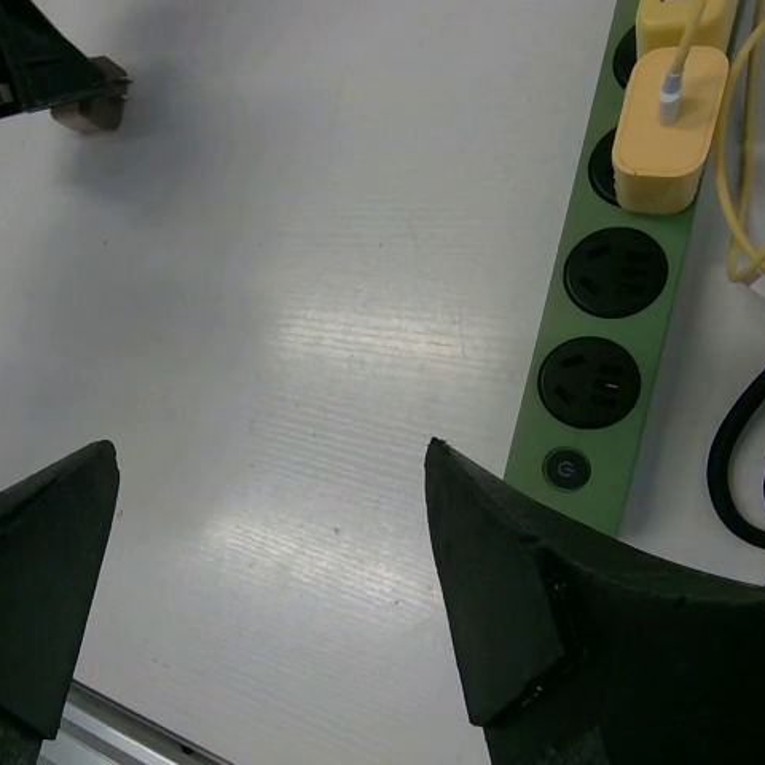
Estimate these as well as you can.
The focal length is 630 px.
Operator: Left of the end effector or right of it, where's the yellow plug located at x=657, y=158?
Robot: right
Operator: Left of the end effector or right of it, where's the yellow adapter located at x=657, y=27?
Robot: right
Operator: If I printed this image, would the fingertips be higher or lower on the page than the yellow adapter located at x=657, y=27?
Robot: lower
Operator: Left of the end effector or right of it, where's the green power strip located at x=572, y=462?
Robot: right
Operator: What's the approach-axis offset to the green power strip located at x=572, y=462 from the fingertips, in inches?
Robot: 2.0 in
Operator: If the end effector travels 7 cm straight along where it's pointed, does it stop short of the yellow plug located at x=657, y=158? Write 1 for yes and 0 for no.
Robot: 1
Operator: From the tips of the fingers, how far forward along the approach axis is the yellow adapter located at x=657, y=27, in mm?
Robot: 141 mm
